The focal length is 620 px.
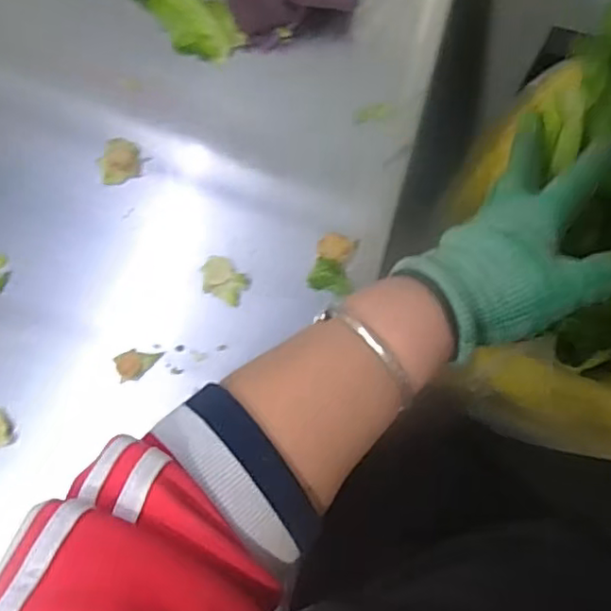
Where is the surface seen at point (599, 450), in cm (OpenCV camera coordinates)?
(30.1, 14.9, 62.6)

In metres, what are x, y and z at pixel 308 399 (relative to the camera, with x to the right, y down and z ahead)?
(0.001, 0.038, 0.251)

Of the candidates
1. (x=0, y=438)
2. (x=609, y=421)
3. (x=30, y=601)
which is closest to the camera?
(x=30, y=601)

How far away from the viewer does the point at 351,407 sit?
262mm

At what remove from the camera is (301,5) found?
18.40 inches

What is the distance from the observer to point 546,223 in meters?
0.31

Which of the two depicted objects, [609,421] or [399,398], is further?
[609,421]

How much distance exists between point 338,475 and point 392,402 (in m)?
0.04

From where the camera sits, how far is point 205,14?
477 mm

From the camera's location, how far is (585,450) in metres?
0.63

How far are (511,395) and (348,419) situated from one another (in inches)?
16.74

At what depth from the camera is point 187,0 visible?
47.6 cm

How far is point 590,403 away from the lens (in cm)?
61.9

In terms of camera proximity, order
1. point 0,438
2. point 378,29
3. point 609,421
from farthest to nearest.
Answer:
point 609,421, point 378,29, point 0,438

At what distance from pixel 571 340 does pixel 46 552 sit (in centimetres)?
67.2

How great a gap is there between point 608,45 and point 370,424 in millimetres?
340

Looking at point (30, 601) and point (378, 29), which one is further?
point (378, 29)

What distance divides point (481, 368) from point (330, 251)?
0.914 ft

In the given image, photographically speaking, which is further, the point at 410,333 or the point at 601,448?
the point at 601,448

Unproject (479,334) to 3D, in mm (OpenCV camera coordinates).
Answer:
(85, 14, 301)

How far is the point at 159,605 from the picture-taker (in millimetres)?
196

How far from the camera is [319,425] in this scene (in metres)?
0.25

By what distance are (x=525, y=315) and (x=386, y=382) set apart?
0.08 meters
